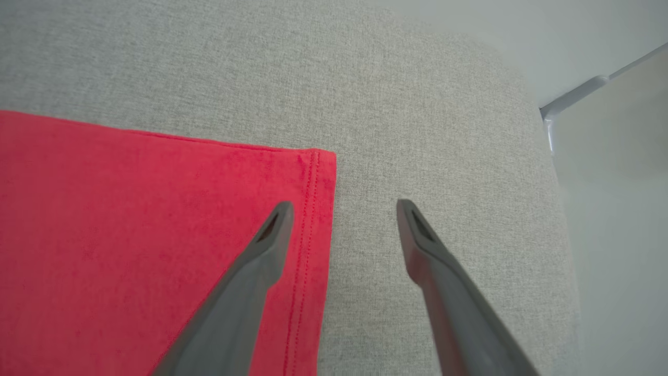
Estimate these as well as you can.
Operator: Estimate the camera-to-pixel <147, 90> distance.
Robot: Around 15.0 cm.
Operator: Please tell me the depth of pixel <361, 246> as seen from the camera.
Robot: Approximately 16.4 cm.
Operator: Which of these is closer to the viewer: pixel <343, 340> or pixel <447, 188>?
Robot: Pixel <343, 340> is nearer.
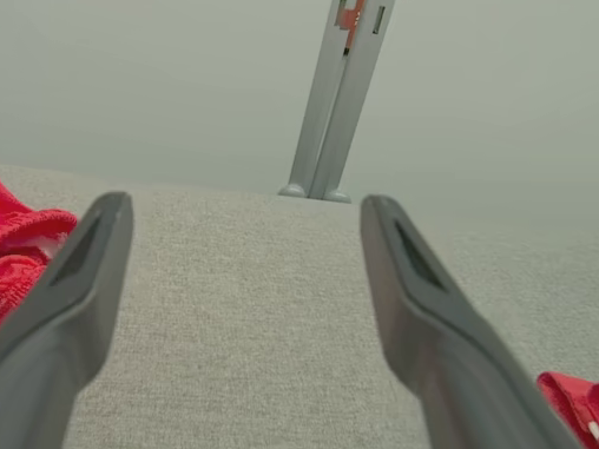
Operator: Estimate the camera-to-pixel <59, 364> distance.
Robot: Around 7.3 cm.
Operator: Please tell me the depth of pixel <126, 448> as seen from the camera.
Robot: Approximately 24.3 cm.
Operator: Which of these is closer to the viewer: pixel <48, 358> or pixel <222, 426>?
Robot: Pixel <48, 358> is nearer.
